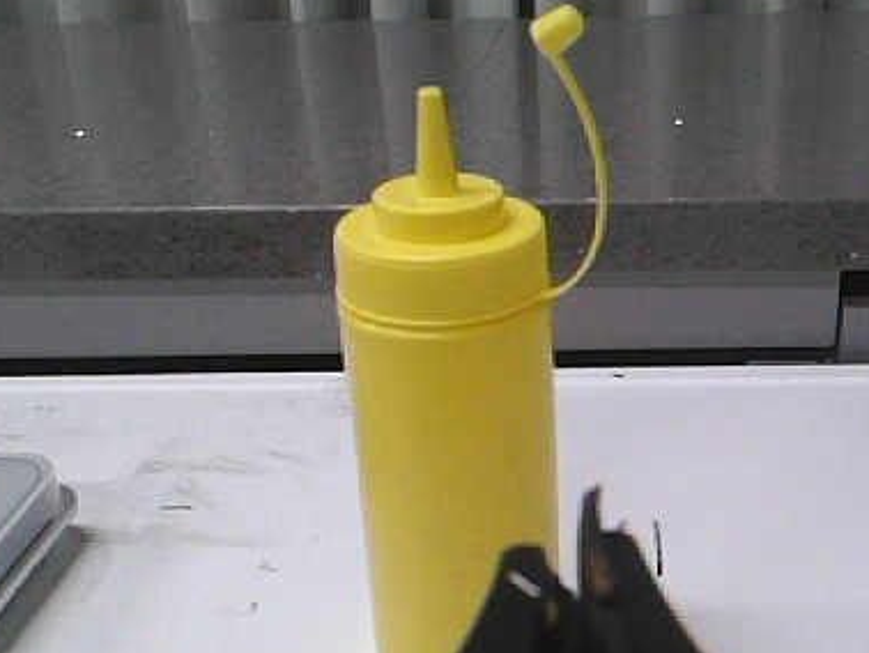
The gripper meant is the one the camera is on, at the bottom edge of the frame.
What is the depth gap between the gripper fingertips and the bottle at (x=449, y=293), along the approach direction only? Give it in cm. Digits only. 18.7
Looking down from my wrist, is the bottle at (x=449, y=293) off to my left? Yep.
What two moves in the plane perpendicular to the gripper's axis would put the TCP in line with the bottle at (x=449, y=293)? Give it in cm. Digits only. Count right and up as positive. [-3.2, -2.9]
